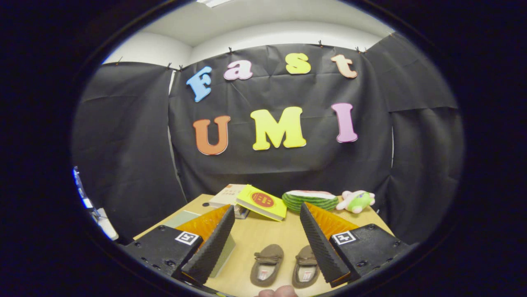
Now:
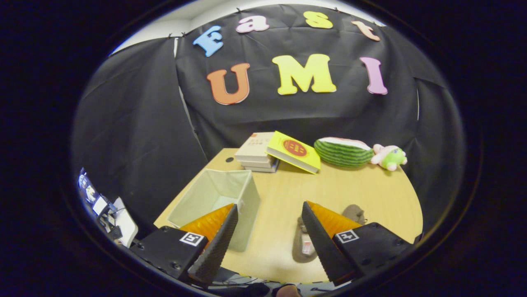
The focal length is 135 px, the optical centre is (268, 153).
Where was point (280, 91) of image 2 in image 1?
[254, 147]
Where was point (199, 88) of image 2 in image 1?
[185, 134]
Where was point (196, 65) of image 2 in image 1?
[185, 108]
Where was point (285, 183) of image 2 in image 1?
[250, 230]
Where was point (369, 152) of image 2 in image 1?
[333, 200]
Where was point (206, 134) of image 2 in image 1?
[187, 178]
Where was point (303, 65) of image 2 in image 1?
[277, 120]
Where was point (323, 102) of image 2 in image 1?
[293, 157]
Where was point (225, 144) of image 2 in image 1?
[203, 190]
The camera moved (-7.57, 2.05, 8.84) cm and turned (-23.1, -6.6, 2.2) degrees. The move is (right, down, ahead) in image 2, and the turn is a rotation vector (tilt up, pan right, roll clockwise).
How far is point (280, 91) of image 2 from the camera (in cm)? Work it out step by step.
Same point in image 1: (254, 147)
Lens distortion: too large to triangulate
Depth ≈ 75.8 cm
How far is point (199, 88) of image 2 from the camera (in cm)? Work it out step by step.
Same point in image 1: (185, 134)
Lens distortion: too large to triangulate
Depth ≈ 83.2 cm
